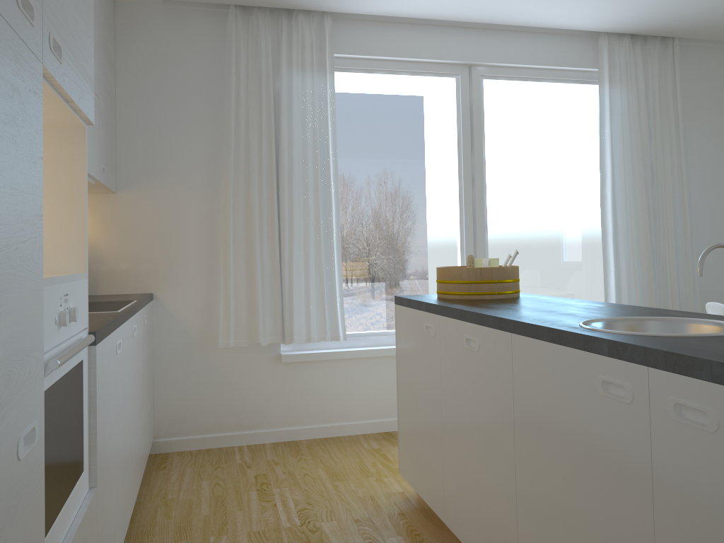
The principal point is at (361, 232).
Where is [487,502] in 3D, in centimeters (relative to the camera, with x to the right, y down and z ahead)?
(41, 89, 206)

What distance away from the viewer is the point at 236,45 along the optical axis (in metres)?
3.88

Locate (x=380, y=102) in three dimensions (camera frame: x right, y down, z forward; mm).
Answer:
(127, -876, 4245)

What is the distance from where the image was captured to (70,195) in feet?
5.88

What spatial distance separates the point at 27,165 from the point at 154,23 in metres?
2.99

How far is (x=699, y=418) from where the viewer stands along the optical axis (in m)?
1.18

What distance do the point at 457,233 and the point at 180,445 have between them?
224 centimetres

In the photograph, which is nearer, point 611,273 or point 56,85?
point 56,85

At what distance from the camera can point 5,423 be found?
990 millimetres

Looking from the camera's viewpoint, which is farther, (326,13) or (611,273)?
(611,273)

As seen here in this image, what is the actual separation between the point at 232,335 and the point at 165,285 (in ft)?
1.66

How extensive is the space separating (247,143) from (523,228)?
2.02 metres

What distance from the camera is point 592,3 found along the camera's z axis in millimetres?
3953

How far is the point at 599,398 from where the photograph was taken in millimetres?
1464

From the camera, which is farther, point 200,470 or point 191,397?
point 191,397

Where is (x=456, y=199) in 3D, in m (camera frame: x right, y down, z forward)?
(0.66, -0.22, 4.35)

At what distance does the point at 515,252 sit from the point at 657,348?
175cm

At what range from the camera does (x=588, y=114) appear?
15.2 feet

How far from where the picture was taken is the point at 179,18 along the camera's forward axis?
385cm

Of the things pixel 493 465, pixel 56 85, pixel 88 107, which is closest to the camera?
pixel 56 85

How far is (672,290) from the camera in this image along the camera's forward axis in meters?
4.52

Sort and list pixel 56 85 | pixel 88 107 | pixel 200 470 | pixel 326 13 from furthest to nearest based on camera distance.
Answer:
pixel 326 13 → pixel 200 470 → pixel 88 107 → pixel 56 85

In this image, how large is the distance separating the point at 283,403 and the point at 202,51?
225cm
